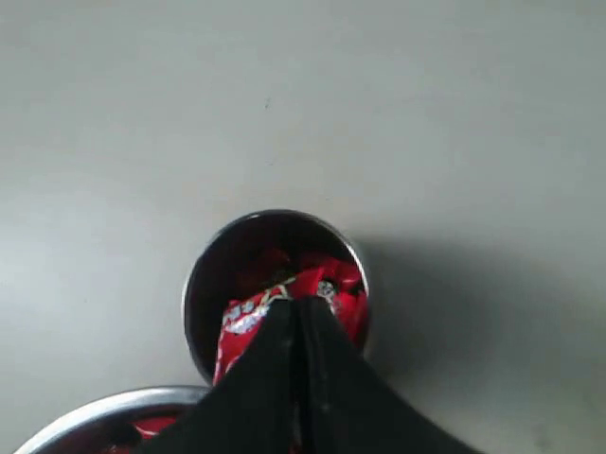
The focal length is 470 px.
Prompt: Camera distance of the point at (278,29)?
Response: ~27.4 centimeters

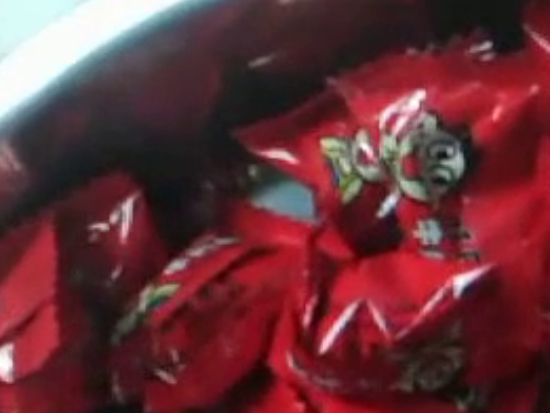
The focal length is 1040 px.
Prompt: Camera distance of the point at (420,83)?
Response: ~13.6 centimeters

